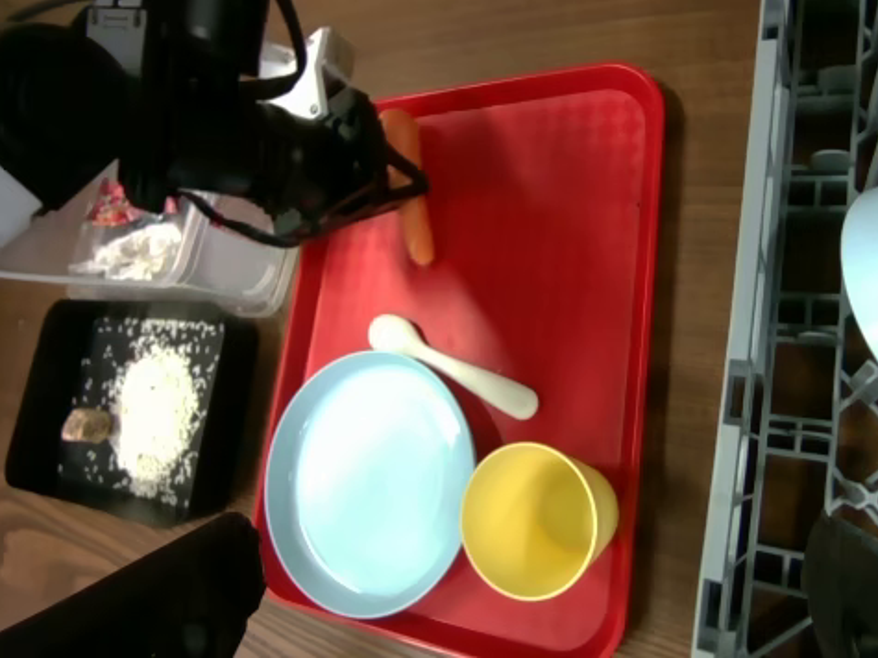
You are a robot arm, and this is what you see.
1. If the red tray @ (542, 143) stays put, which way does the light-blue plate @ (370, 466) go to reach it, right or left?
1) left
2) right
2
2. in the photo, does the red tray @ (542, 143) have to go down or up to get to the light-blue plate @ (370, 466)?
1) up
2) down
2
